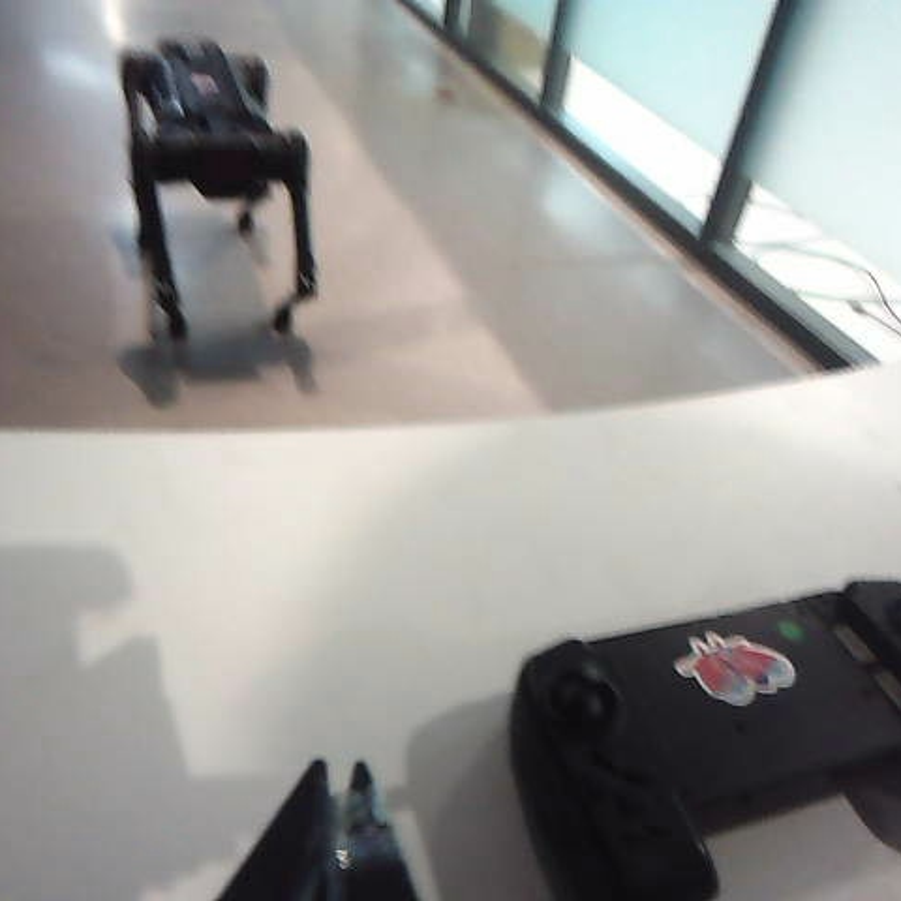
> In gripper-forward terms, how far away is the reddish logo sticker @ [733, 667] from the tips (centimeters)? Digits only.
21.3
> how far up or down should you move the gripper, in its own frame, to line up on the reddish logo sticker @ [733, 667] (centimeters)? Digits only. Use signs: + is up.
-17.9
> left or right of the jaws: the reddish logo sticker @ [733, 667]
right
